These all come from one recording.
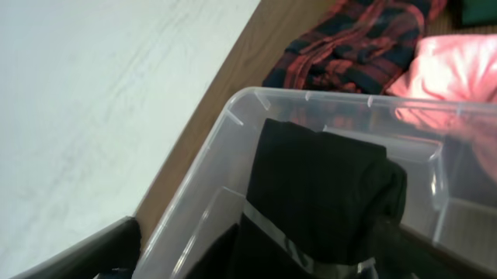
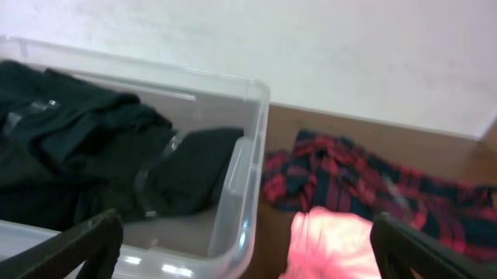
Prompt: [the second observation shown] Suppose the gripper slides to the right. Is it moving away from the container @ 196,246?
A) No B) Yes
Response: B) Yes

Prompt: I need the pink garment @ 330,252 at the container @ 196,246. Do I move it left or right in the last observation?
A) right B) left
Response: B) left

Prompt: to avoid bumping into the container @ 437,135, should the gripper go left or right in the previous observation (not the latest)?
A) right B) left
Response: B) left

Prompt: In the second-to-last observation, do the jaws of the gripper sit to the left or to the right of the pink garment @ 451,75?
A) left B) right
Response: A) left

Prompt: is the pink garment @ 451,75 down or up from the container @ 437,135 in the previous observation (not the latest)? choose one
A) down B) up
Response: B) up

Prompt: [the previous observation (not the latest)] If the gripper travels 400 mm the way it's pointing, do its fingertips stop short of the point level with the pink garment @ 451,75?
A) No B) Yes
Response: A) No

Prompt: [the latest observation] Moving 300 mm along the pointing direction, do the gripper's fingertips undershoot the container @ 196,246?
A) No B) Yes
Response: A) No

